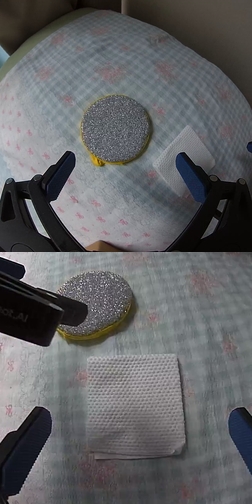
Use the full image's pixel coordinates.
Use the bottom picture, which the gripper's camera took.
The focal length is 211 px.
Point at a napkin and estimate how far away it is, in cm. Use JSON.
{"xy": [134, 407], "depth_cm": 20.8}
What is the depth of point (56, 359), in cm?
24.3
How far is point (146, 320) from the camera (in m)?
0.253
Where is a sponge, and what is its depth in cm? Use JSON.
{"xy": [100, 297], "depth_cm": 25.4}
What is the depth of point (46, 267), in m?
0.314
